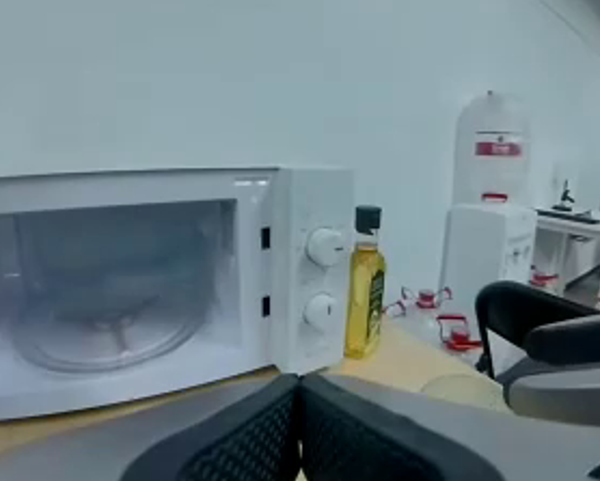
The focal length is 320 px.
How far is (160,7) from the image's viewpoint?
2.345 ft

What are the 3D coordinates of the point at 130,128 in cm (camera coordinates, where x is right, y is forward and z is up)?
(-44.6, 76.5, 29.1)

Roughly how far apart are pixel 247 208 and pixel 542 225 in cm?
198.6

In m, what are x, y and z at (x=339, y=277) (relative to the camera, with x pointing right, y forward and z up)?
(0.044, 0.360, -0.041)

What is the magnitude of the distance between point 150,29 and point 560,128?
8.285 ft

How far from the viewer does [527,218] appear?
1.255m

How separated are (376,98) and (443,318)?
31.80 inches

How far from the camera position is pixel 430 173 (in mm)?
1308

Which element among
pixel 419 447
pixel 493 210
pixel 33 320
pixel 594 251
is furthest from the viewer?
pixel 594 251

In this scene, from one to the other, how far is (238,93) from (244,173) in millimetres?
682

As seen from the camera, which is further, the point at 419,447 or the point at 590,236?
the point at 590,236

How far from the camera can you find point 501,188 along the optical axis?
125.7 centimetres

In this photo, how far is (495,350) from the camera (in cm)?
89.3

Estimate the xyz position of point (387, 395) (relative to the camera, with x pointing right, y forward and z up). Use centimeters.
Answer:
(2.7, 9.3, -4.8)

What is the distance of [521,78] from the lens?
1540 mm

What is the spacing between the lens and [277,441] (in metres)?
0.091

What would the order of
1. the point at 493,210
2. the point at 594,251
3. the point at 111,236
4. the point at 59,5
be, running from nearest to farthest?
the point at 111,236 < the point at 59,5 < the point at 493,210 < the point at 594,251

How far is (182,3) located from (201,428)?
39.81 inches

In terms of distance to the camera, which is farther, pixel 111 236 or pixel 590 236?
pixel 590 236

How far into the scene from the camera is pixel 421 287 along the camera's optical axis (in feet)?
4.708

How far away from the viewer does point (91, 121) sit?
2.346 feet

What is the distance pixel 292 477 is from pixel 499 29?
2.060 m

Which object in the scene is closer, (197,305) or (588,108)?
(197,305)
